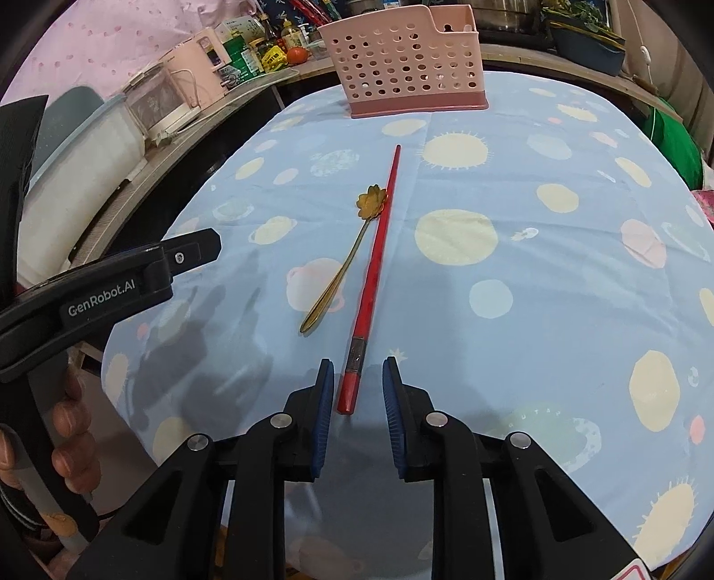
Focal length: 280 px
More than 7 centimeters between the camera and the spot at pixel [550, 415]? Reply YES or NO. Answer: YES
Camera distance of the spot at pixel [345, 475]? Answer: The camera sees the spot at pixel [345, 475] at a depth of 11.0 centimeters.
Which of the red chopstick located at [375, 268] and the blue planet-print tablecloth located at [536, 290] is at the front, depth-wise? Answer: In this photo, of the red chopstick located at [375, 268] and the blue planet-print tablecloth located at [536, 290], the one closer to the camera is the blue planet-print tablecloth.
